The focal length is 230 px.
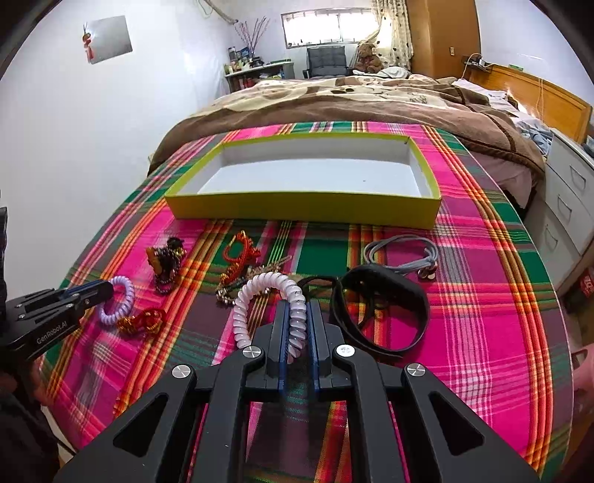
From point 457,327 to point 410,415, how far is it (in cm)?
9.9

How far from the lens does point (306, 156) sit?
11.77 inches

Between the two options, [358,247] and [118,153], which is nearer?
[358,247]

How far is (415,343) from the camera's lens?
10.7 cm

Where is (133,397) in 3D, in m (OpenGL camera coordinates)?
(-0.117, -0.107, -0.107)

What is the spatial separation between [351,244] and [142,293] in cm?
19.3

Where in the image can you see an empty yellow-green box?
[304,211]

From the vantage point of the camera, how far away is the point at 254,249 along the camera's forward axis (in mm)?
177

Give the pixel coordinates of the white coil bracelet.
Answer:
(259, 293)

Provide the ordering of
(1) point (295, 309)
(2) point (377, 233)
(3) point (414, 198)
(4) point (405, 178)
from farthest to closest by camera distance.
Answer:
(4) point (405, 178) → (2) point (377, 233) → (3) point (414, 198) → (1) point (295, 309)

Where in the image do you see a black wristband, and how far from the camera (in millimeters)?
(386, 316), 133 millimeters

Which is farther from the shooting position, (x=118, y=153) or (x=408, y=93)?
(x=118, y=153)

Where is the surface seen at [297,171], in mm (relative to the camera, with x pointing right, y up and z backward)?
(2, 95, -271)

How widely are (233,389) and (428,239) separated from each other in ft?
0.537

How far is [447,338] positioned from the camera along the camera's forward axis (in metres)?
0.113

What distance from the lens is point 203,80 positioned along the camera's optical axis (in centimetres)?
172.5

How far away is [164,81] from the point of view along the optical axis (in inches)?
50.12

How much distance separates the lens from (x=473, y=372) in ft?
0.302

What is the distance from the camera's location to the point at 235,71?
2.074 meters

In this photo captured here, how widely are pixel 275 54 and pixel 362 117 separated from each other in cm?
253.9
